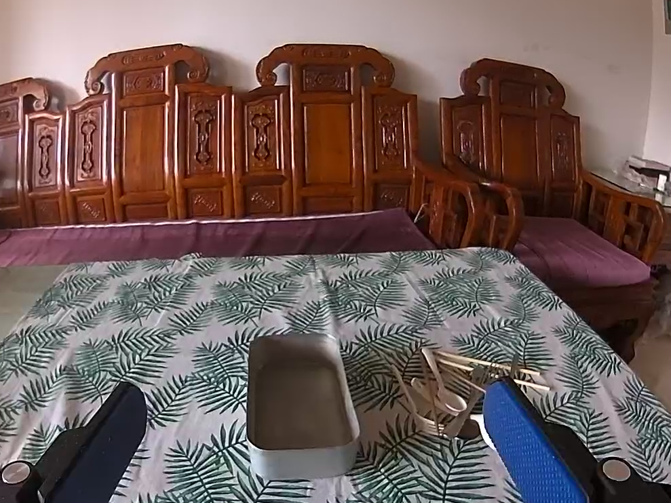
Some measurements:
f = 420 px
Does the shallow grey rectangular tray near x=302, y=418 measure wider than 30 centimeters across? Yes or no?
no

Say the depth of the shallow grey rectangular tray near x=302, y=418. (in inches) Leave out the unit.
19.8

